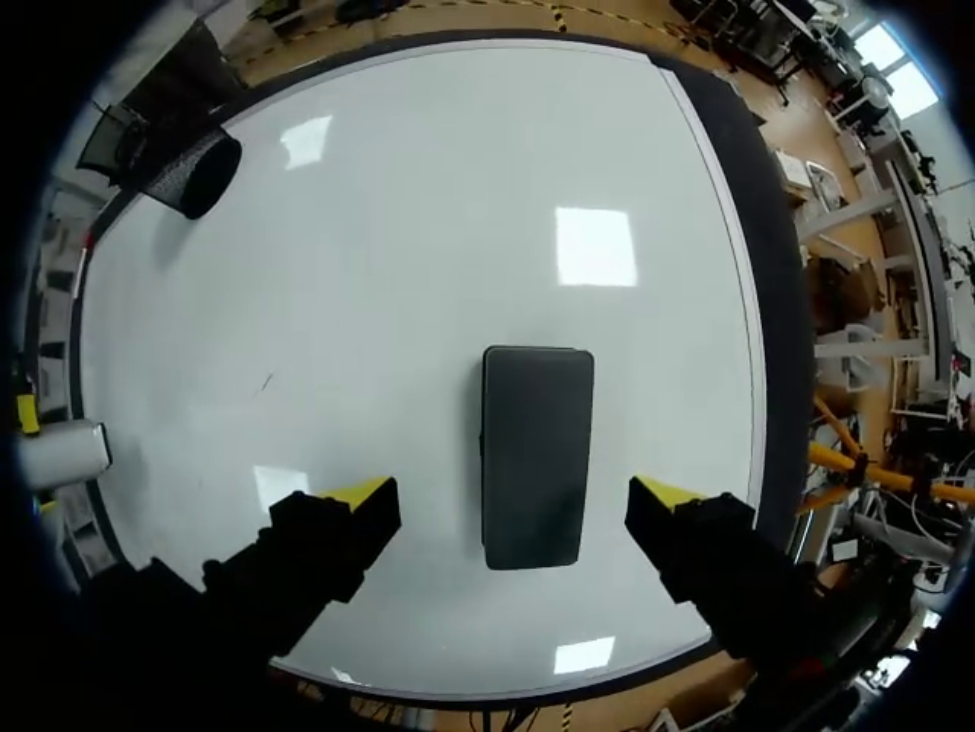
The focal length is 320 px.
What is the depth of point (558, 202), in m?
0.173
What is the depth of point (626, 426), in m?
0.177
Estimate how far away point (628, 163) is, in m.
0.175
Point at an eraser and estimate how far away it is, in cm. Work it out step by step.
Position in the image: (537, 449)
Opposite edges: (481, 457), (588, 459)
Size in pixels = √((588 − 481)² + (459 − 457)²) = 107 px
Real size ≈ 4.7 cm
Distance = focal length × real size ÷ size in pixels = 320 × 4.7 ÷ 107 = 14.1 cm
